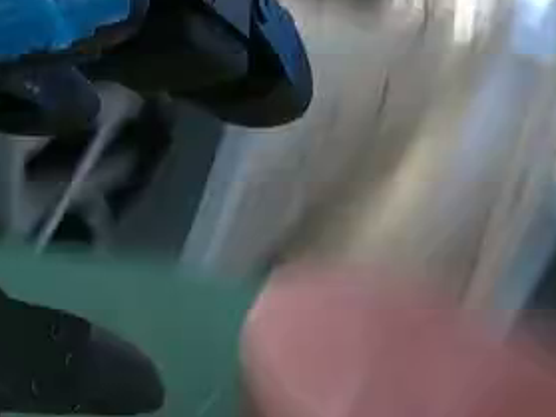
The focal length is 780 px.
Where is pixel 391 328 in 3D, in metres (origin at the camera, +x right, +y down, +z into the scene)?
(0.058, 0.063, 0.419)

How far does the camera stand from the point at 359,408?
0.41 meters

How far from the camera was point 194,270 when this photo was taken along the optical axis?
1.810ft

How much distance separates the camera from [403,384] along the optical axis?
417 mm

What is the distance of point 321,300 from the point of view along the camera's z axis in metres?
0.40

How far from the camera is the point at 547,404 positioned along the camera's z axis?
39.0cm

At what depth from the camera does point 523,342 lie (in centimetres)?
40.9

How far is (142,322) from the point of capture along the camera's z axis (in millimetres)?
466

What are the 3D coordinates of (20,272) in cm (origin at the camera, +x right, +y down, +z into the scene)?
(-15.9, 3.9, 46.6)

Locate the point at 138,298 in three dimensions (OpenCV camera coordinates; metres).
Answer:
(-0.089, 0.057, 0.491)

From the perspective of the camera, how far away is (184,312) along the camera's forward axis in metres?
0.50

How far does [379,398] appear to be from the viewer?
415mm
